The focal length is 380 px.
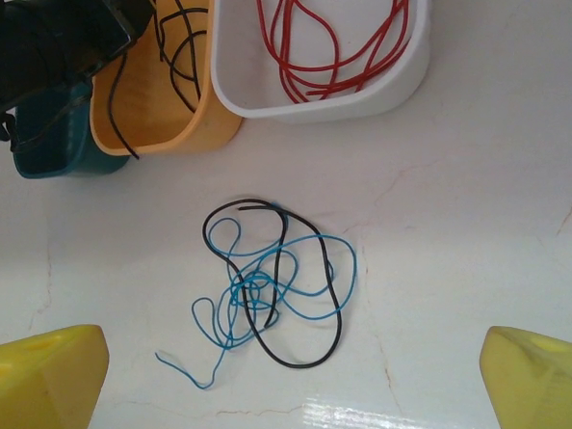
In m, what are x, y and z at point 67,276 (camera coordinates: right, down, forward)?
(-0.288, 0.081, 0.499)

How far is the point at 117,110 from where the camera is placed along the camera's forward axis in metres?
0.397

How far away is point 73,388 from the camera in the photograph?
0.272 feet

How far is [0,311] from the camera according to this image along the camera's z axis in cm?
59.6

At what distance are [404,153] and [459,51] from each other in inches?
3.07

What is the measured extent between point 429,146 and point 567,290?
12.1 cm

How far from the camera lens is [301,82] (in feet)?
1.015

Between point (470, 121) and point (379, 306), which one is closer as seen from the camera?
point (470, 121)

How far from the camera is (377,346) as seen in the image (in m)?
0.275

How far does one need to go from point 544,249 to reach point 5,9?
0.379m

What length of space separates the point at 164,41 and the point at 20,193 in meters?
0.362

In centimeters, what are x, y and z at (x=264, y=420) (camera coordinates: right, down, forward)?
(-1.8, 17.5, 32.2)

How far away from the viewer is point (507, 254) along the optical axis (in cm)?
23.5

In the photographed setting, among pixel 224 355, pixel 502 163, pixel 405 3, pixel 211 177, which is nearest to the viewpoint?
pixel 502 163

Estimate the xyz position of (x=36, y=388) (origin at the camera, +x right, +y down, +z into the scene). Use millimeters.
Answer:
(-47, 33, 71)

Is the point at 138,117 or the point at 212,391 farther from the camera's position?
the point at 138,117

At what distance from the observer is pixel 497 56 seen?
0.245 metres

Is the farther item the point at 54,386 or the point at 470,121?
the point at 470,121

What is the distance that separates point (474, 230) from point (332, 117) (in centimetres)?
12.4

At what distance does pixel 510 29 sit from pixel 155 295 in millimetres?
389

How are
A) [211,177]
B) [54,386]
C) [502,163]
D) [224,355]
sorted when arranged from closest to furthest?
[54,386]
[502,163]
[224,355]
[211,177]

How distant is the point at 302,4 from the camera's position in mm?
326

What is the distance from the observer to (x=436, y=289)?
0.840ft
